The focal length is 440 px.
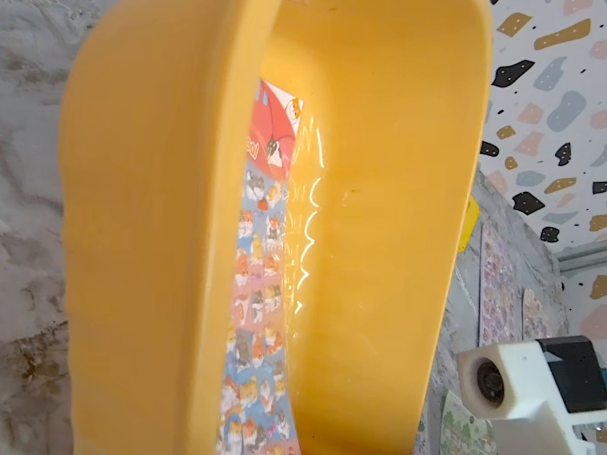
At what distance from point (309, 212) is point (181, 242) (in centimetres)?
14.2

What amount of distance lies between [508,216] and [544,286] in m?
0.13

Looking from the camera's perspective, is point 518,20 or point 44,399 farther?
point 518,20

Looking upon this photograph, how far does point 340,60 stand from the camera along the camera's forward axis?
18.9cm

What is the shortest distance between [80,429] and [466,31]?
170 mm

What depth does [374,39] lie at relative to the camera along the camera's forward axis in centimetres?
17.9

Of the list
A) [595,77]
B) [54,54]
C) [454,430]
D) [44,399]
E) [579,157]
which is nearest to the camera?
[44,399]

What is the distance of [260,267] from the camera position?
15.7cm

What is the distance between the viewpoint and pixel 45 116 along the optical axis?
0.743ft

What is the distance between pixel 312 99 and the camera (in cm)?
19.9

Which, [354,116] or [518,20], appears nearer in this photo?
[354,116]

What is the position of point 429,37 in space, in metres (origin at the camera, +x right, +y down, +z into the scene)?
(0.039, -0.059, 0.177)

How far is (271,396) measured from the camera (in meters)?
0.15

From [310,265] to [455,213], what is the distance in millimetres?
61

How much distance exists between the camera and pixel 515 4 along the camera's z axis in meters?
0.59

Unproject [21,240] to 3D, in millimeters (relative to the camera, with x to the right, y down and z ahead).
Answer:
(-141, 5, 195)

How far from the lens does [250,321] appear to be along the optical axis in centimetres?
14.9

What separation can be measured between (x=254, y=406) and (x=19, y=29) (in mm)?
232

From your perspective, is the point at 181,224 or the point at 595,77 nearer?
the point at 181,224

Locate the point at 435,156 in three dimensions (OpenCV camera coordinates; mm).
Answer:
(47, -24, 194)

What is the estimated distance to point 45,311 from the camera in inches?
7.64

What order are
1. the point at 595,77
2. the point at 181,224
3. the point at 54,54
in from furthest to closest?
1. the point at 595,77
2. the point at 54,54
3. the point at 181,224

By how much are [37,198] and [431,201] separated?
18.6cm
